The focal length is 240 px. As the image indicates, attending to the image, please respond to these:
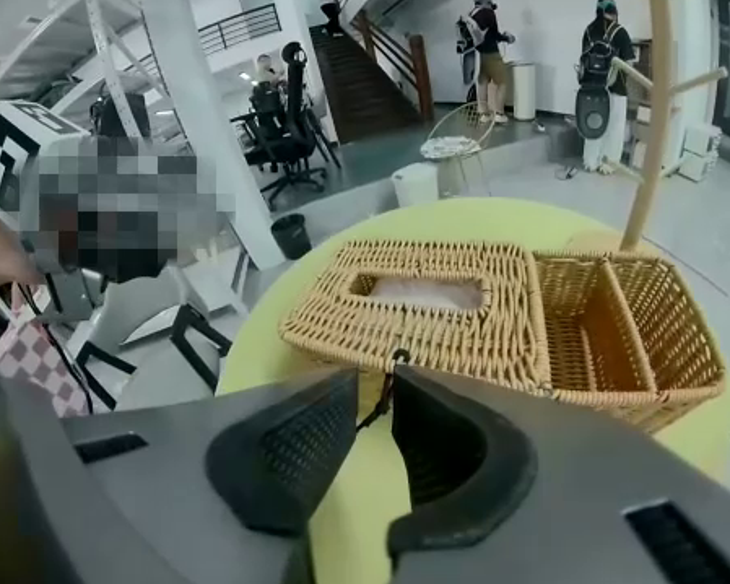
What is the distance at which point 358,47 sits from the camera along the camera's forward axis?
3.387 metres

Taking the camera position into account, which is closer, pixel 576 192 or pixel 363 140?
pixel 576 192

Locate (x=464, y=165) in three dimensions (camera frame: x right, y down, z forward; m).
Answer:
(0.813, -1.018, 1.724)

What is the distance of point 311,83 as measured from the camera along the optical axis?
2448mm

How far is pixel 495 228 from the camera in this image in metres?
0.358

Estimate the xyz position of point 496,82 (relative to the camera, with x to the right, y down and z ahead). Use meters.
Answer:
(1.650, -2.561, 2.104)

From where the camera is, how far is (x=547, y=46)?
151.6 cm

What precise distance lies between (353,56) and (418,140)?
3092 mm

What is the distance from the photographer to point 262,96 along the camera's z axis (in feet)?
7.840

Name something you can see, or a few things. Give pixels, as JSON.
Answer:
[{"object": "woven lid", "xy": [421, 306]}]

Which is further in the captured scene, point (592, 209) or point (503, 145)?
point (503, 145)

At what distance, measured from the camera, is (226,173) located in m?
1.256

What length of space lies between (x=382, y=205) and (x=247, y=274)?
1.165 meters

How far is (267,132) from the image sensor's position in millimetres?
2630

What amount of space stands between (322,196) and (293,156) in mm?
380

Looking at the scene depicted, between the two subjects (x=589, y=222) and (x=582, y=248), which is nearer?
(x=582, y=248)

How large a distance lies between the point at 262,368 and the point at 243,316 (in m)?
1.245

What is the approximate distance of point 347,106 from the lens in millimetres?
3076
